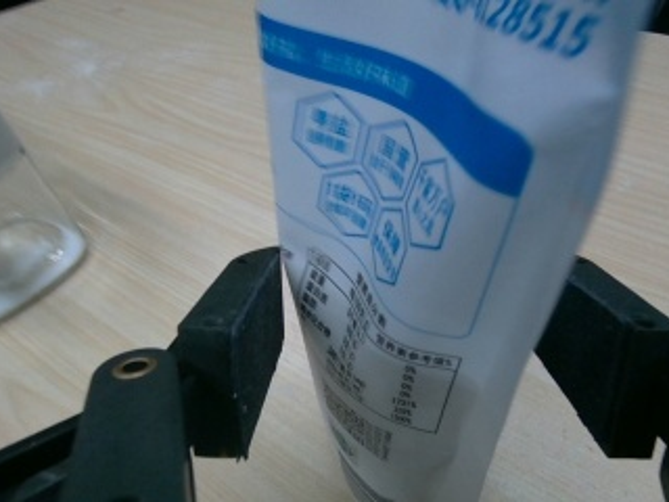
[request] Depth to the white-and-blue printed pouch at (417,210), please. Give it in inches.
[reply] 2.0
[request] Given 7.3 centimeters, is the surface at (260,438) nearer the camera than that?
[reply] Nope.
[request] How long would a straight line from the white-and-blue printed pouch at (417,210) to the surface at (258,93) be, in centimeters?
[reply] 35.3
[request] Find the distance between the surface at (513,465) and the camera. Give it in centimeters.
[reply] 16.7
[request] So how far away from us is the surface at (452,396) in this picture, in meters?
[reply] 0.063
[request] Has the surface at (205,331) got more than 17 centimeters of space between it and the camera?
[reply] Nope.
